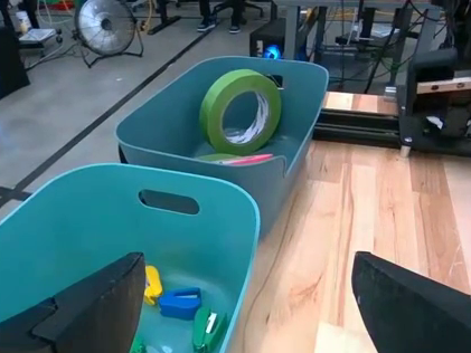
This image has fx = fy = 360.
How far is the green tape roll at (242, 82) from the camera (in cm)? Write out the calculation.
True size ~ 11.5 cm
Edge pixels: (220, 152), (259, 74)
Size in pixels = sqrt((259 - 220)**2 + (152 - 74)**2) = 87 px
Depth = focal length * true size / size in pixels = 360 * 11.5 / 87 = 47.6 cm
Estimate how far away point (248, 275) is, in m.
0.265
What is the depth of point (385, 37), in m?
2.788
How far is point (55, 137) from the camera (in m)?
2.352
